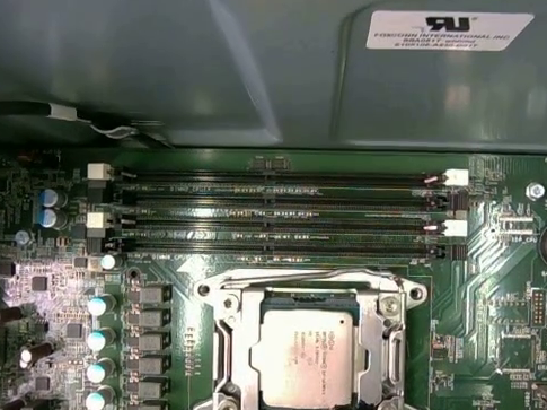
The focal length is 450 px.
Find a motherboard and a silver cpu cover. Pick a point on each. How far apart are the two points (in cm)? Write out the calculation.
Motherboard: pixel (173, 311), depth: about 19.9 cm
Silver cpu cover: pixel (305, 358), depth: about 19.0 cm
Offset across the image: about 6.2 cm
Depth offset = 19.9 - 19.0 = 0.9 cm
Straight-line distance = sqrt(offset across the image^2 + depth offset^2) = sqrt(6.2^2 + 0.9^2) = 6.3 cm
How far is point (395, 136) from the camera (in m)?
0.180
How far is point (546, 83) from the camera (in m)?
0.117
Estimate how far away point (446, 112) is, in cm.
14.6
